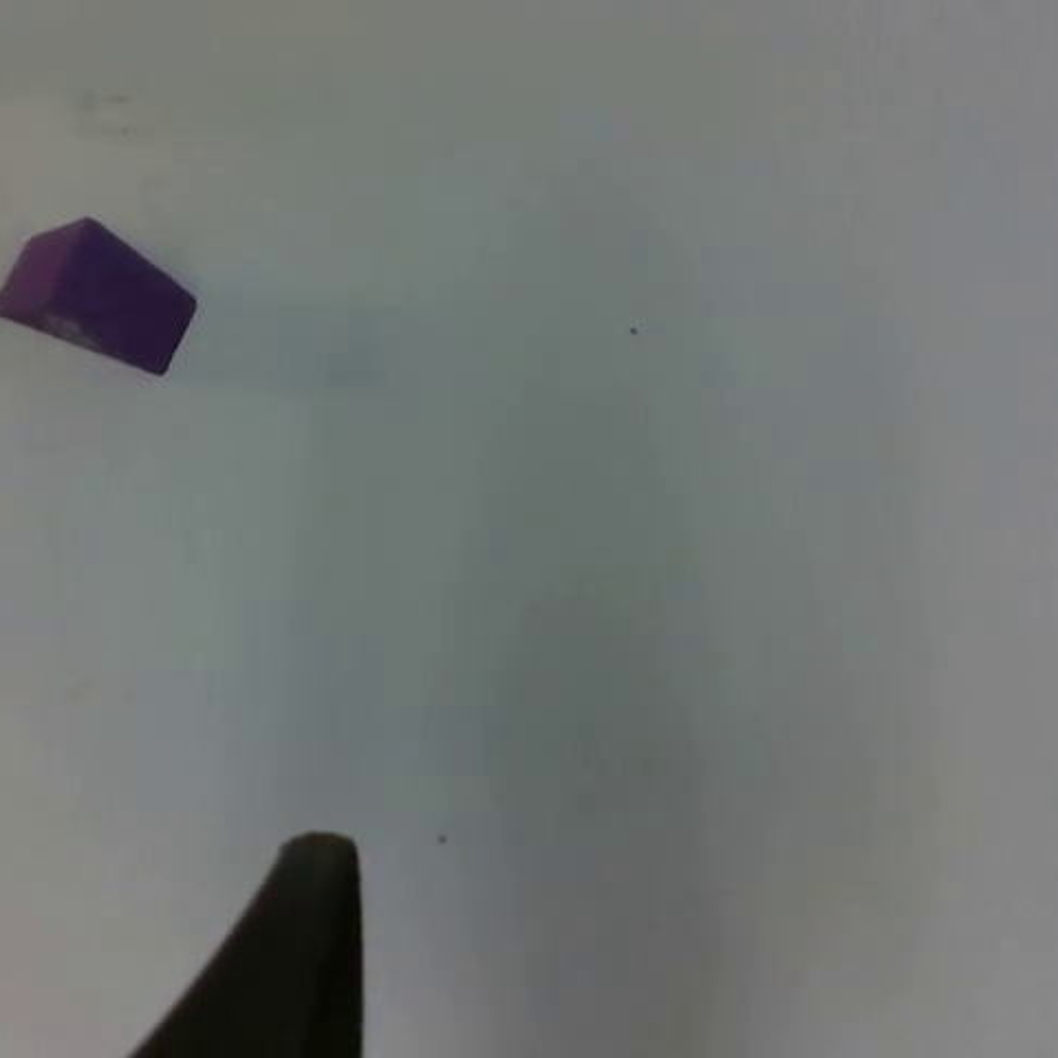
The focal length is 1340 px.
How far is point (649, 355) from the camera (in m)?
0.417
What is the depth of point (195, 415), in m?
0.411
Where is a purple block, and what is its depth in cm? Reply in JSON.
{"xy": [78, 287], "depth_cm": 39.3}
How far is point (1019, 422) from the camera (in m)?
0.410
